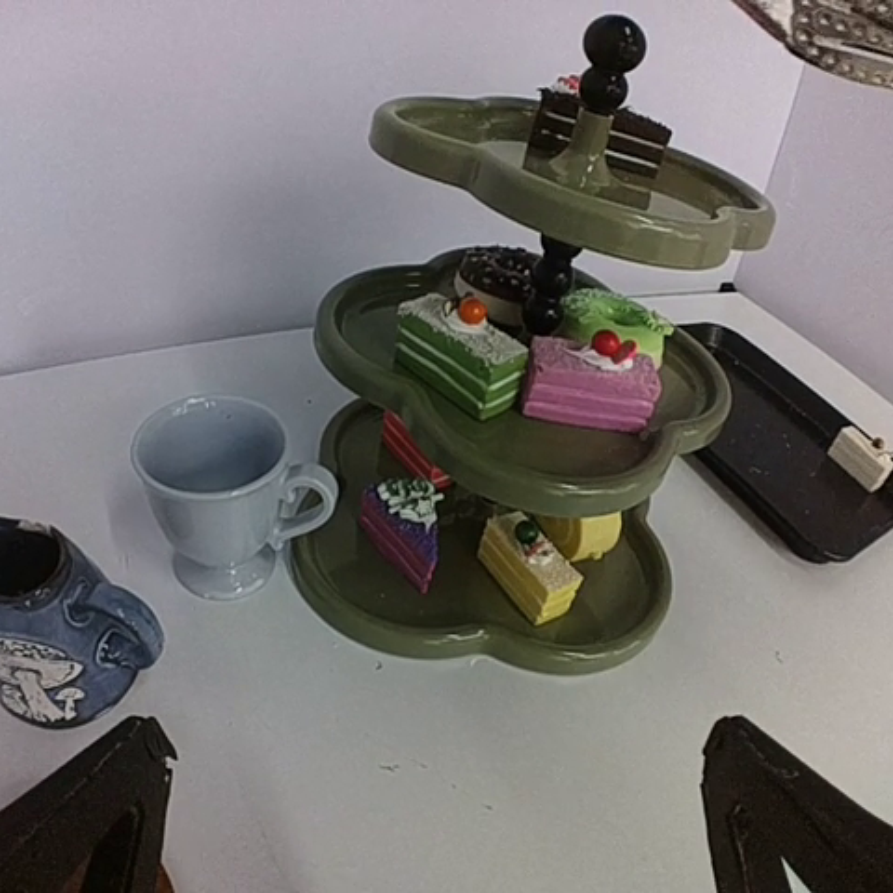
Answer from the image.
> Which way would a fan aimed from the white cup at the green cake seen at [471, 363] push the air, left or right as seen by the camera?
right
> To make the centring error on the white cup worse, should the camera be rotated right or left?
right
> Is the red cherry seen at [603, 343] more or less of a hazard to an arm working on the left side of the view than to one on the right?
less
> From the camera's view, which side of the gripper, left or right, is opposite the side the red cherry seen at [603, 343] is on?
left
